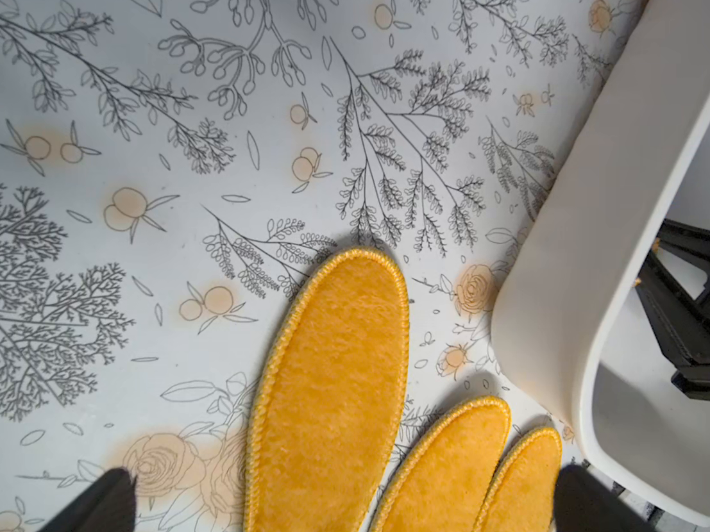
[request] After a 6 cm push forward along its pointing axis, is the end effector still shy of the orange insole @ (329, 399)? Answer yes or no.
[reply] yes
